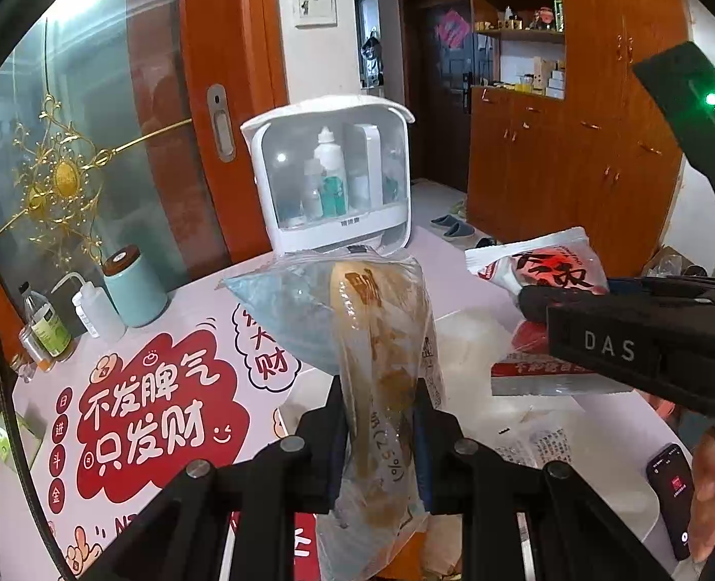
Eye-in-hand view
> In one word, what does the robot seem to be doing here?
Grasping
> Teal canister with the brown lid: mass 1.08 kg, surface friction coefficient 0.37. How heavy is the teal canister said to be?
1.08 kg
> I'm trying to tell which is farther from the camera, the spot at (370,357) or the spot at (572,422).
spot at (572,422)
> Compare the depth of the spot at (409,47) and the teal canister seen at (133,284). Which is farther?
spot at (409,47)
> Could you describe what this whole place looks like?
It looks like a room in a home, with a pale table covered in red designs and Chinese writing. On the table are a clear-fronted white storage case with bottles inside, a teal canister with a brown lid, some bottles and a phone, while black gripper parts and packaged items fill the foreground. Behind are a glass door with a reddish-brown frame, tall brown cupboards and some shoes on the floor.
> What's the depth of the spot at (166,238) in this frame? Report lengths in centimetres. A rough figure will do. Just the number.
59
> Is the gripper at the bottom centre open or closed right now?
It is partly open, with its jaws on either side of a long item in clear plastic.
